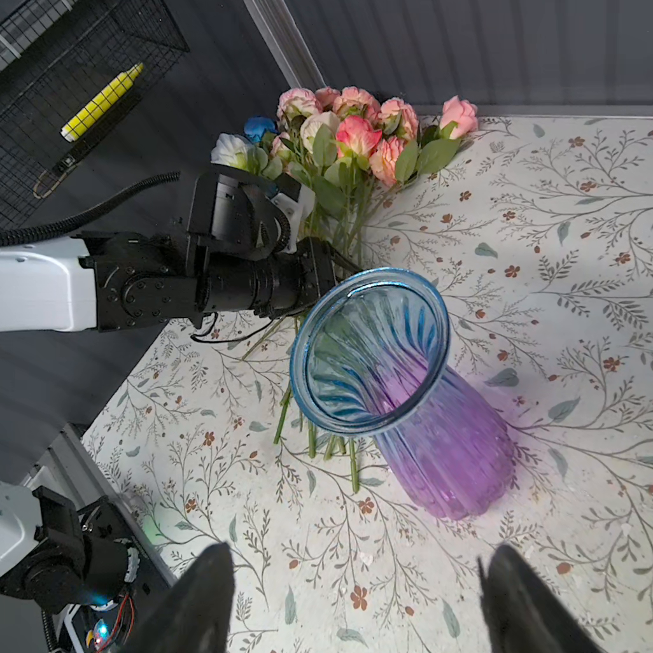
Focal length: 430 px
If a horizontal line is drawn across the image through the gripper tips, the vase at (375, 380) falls above it.
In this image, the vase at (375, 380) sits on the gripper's right.
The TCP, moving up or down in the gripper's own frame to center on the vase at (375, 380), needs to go 7.5 centimetres down.
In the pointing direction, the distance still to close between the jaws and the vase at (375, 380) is 18.3 centimetres.
